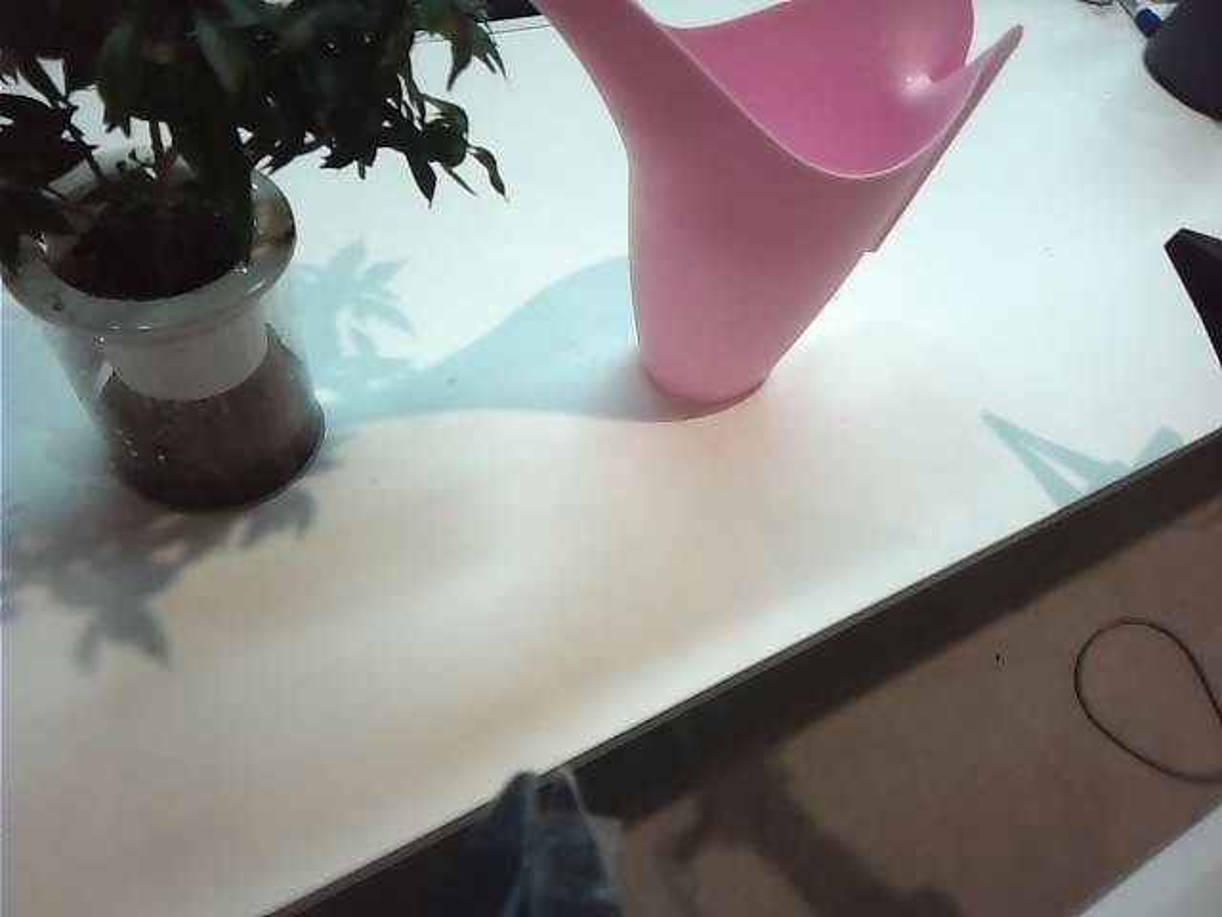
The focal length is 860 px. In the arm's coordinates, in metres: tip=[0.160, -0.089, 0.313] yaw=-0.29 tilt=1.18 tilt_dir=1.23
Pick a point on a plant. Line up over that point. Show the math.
Plant: at (168, 277)
Where the gripper would land: below the picture
Gap right in the picture ≈ -0.160 m
Gap up in the picture ≈ 0.242 m
Picture right, in the arm's axes = (cos(yaw), sin(yaw)) = (cos(-0.29), sin(-0.29)) = (0.958, -0.286)
Picture up, in the arm's axes = (-sin(yaw), cos(yaw)) = (0.286, 0.958)
Move = gap right × picture right + gap up × picture up = -0.160 × (0.958, -0.286) + 0.242 × (0.286, 0.958) = (-0.084, 0.278) m
New position = tip + move = (0.160, -0.089) + (-0.084, 0.278) = (0.076, 0.189) m
Length of the move = √((-0.084)² + 0.278²) = 0.290 m
Lined up before moving (within 0.02 m)? 0.290 ≥ 0.02, so no
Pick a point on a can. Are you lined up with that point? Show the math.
Can: at (764, 213)
Where the gripper would land: below the picture
Gap right in the picture ≈ 0.079 m
Gap up in the picture ≈ 0.287 m
Picture right, in the arm's axes = (cos(yaw), sin(yaw)) = (cos(-0.29), sin(-0.29)) = (0.958, -0.286)
Picture up, in the arm's axes = (-sin(yaw), cos(yaw)) = (0.286, 0.958)
Move = gap right × picture right + gap up × picture up = 0.079 × (0.958, -0.286) + 0.287 × (0.286, 0.958) = (0.158, 0.252) m
New position = tip + move = (0.160, -0.089) + (0.158, 0.252) = (0.318, 0.163) m
Length of the move = √(0.158² + 0.252²) = 0.297 m
Lined up (within 0.02 m)? 0.297 ≥ 0.02, so no
